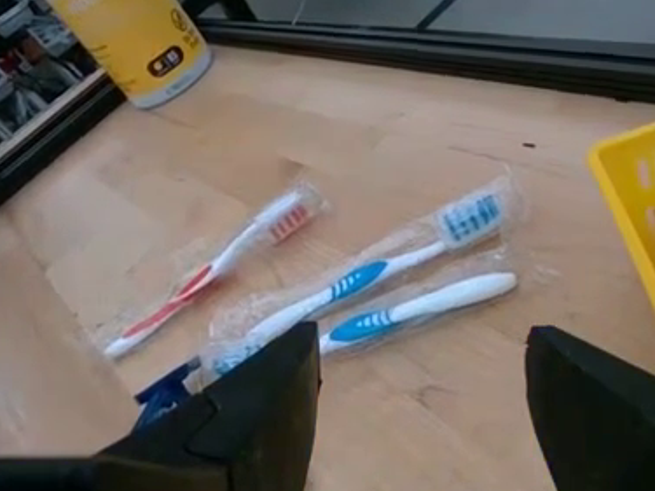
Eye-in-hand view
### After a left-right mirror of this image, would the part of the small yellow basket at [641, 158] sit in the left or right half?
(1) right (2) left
(2) left

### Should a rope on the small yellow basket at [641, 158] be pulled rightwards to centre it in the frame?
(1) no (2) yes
(1) no

